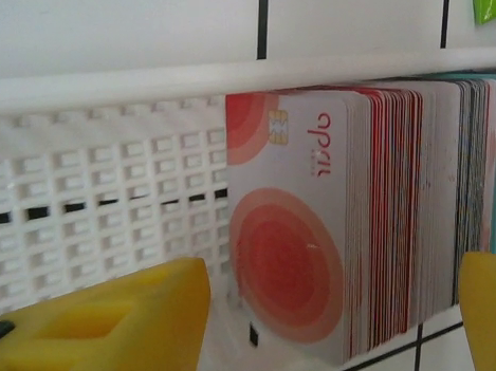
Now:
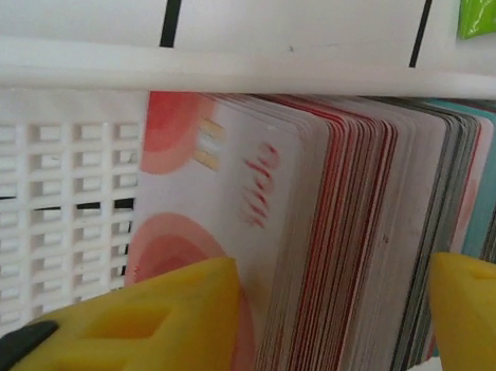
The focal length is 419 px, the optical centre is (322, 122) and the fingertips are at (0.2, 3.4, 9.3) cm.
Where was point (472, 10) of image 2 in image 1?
out of view
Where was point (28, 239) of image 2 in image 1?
[160, 227]
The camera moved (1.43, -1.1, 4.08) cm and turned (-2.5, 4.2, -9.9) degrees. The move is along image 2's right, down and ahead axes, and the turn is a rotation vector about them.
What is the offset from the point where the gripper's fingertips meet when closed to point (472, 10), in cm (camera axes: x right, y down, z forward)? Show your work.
Same point in image 1: out of view, so can't triangulate
Depth ≈ 17.7 cm
Right of the camera = (x - centre x) · depth / focal length = (472 - 322) · 17.7 / 419 = 6.3 cm
Down from the camera = (y - centre y) · depth / focal length = (10 - 122) · 17.7 / 419 = -4.7 cm
Offset = (right, down, depth) - fingertips = (6.3, -4.7, 17.7) - (0.2, 3.4, 9.3) = (6.1, -8.1, 8.4) cm
Between the fingers? no
